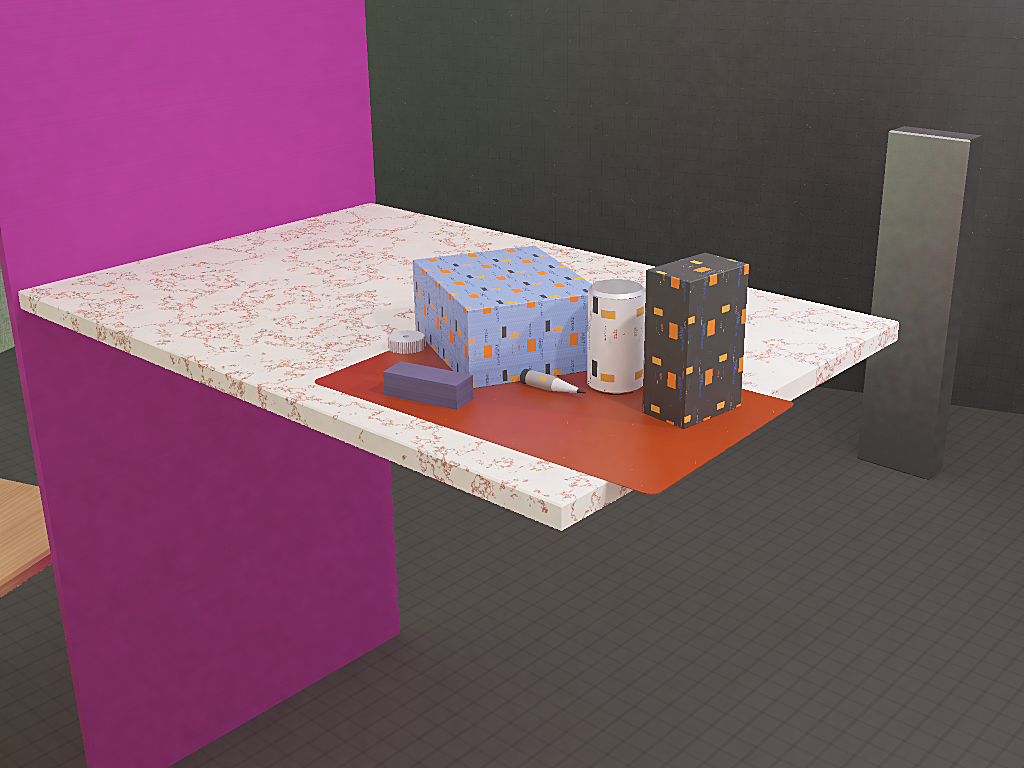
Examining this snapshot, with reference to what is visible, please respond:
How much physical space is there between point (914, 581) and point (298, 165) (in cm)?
167.5

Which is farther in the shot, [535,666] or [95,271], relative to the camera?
[535,666]

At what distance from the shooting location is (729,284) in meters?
1.34

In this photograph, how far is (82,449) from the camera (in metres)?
2.00

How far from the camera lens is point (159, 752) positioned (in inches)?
89.63

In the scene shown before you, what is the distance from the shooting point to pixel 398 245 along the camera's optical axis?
205.9cm

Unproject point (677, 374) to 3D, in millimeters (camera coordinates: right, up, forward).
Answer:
(177, 10, 1343)

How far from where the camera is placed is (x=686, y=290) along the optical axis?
1302 millimetres

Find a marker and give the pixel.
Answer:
(547, 382)

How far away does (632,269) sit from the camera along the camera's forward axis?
191.5 centimetres

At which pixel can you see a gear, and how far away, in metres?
(406, 342), 1.582 metres

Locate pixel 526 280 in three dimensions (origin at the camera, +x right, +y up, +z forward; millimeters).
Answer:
(18, 127, 1539)

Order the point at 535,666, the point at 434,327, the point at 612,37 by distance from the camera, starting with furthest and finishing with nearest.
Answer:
the point at 612,37
the point at 535,666
the point at 434,327

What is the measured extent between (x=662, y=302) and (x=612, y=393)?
15.6 centimetres

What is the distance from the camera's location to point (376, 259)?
1986 millimetres

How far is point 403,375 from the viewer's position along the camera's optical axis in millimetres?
1437

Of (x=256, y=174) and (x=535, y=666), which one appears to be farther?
(x=535, y=666)

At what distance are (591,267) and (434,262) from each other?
383mm

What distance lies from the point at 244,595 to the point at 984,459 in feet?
6.95
